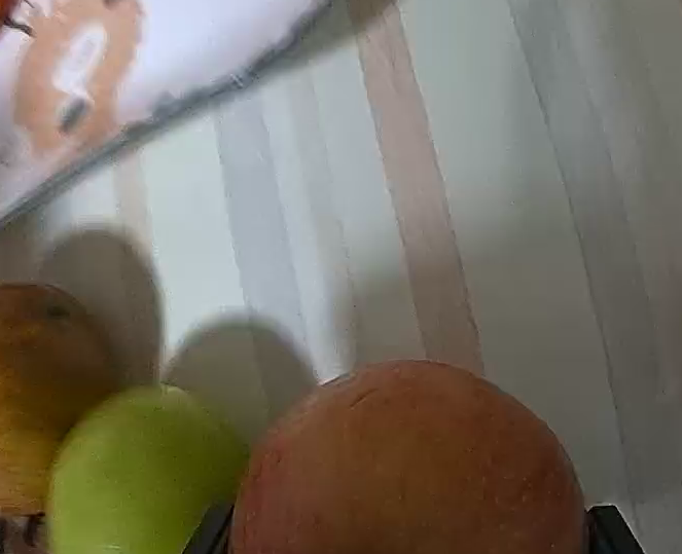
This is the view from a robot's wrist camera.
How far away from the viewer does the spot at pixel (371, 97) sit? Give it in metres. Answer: About 0.159 metres.
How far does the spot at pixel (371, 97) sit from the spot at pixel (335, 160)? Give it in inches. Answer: About 0.7 inches.
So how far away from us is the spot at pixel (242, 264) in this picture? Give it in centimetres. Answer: About 17.0 centimetres.
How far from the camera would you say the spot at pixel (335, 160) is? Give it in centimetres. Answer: About 16.1 centimetres.
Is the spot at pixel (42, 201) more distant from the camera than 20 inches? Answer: No.
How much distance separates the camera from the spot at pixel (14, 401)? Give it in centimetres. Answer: About 13.9 centimetres.
